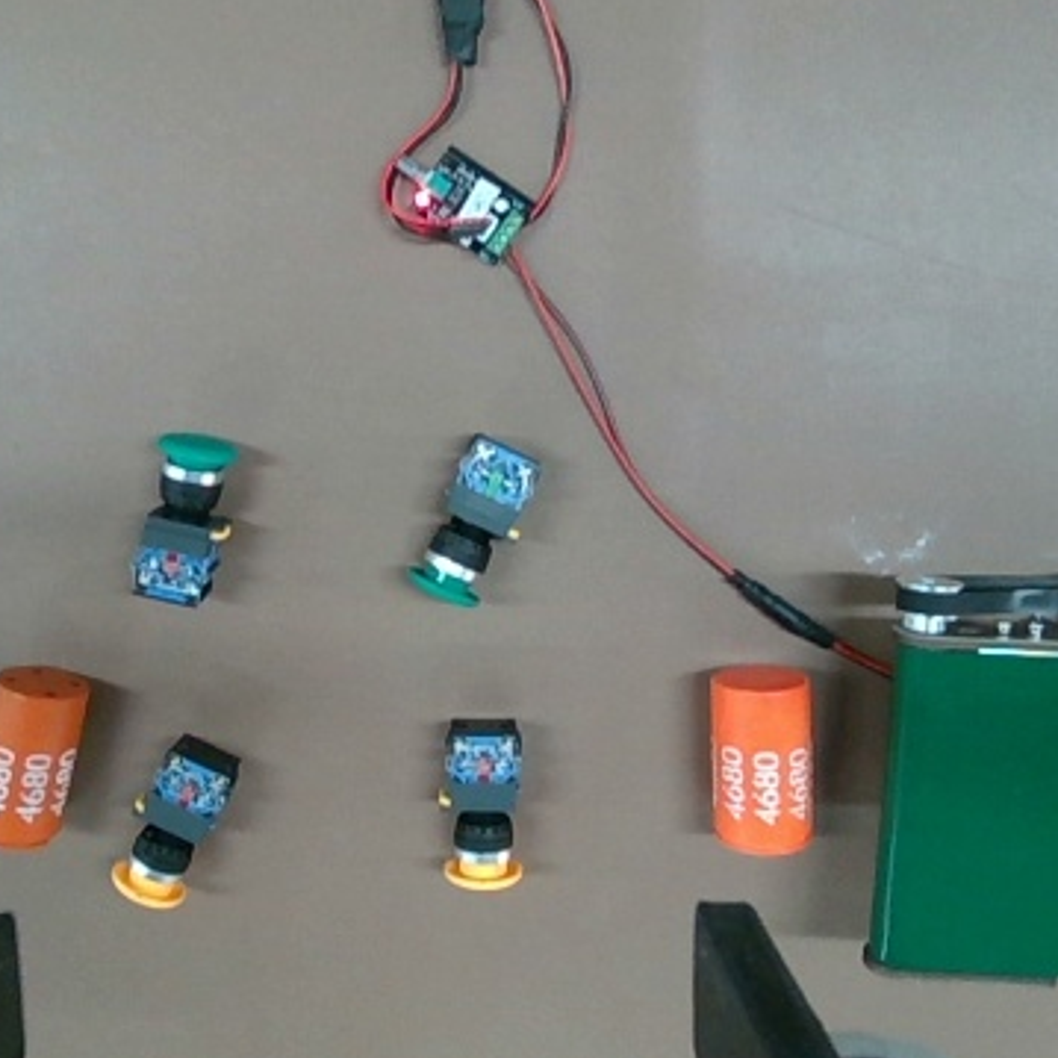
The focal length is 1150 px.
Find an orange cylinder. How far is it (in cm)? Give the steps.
Location: (36, 702)
Edges: (9, 847), (45, 668)
Apparent size = sqrt((45 - 9)^2 + (847 - 668)^2) = 183 px
Actual size ≈ 8.8 cm
Depth = focal length * actual size / apparent size = 1150 * 8.8 / 183 = 55.3 cm
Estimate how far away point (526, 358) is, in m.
0.552
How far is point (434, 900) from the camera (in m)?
0.593
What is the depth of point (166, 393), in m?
0.562
